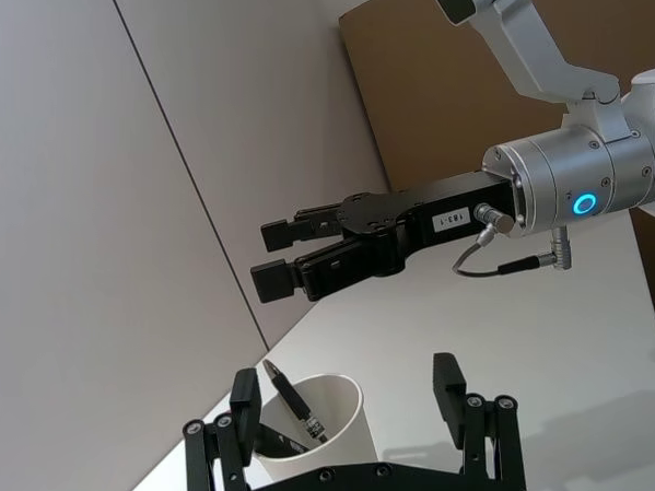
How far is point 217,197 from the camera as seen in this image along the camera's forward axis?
645mm

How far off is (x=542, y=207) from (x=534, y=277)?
0.471m

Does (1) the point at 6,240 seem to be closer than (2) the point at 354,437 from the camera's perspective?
No

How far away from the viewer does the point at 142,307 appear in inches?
20.39

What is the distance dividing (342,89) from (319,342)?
0.655 meters

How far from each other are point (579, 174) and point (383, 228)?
11.8 centimetres

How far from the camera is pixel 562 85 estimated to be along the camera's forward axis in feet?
0.805

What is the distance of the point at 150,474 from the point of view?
49.3 cm

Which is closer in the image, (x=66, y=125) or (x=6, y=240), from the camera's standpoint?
(x=6, y=240)

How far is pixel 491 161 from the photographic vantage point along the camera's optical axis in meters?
0.273

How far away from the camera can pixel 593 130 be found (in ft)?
0.832

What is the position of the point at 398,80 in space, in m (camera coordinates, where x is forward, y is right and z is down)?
(1.015, 0.170, -0.395)

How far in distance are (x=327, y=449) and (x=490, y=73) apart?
87.7cm

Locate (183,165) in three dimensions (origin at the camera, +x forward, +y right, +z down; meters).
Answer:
(0.602, -0.203, -0.112)

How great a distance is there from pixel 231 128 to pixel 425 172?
551 millimetres

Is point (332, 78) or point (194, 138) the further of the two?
point (332, 78)

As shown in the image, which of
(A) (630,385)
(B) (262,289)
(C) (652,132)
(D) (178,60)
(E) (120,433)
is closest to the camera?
(B) (262,289)

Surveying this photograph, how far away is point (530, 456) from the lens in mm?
354

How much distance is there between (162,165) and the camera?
574 millimetres

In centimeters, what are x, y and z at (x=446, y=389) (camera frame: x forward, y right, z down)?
(16.5, 4.5, 5.5)

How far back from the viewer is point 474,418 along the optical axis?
5.97 inches

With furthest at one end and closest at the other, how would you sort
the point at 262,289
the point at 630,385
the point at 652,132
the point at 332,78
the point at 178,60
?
the point at 332,78 → the point at 178,60 → the point at 630,385 → the point at 652,132 → the point at 262,289

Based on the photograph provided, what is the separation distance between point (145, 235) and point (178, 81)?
241 mm
